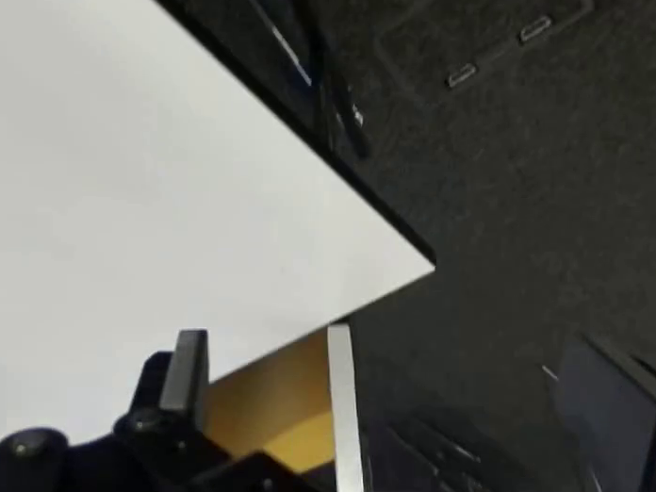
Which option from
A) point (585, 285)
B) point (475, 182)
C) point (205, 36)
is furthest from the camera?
point (585, 285)

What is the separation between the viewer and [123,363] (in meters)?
0.69

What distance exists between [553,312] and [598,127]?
63.8cm

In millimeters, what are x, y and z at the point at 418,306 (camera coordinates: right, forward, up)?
(249, 1857, -173)

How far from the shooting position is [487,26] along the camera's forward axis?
1253mm

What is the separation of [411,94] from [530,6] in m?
0.26

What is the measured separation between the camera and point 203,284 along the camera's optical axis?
601 millimetres

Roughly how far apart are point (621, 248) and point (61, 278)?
4.950ft

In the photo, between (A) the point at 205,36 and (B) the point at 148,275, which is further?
(B) the point at 148,275

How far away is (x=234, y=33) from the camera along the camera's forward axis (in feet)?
3.98

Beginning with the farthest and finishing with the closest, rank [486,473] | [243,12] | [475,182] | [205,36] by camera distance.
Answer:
1. [486,473]
2. [475,182]
3. [243,12]
4. [205,36]

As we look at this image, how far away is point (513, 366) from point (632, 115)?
3.038 feet

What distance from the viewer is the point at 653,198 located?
63.29 inches

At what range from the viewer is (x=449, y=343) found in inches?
78.38

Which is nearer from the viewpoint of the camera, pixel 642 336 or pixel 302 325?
pixel 302 325

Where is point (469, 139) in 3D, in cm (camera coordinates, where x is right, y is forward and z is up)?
(29.8, 143.9, 22.6)

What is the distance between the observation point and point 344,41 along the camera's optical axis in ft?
4.09

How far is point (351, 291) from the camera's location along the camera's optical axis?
621 millimetres

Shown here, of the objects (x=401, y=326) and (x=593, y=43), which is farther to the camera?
(x=401, y=326)

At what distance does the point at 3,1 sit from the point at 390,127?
3.483ft

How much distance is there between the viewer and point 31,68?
430mm

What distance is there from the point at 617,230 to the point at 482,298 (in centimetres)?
37.4

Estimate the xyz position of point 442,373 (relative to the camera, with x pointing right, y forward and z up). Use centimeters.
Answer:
(35.9, 209.8, -40.9)
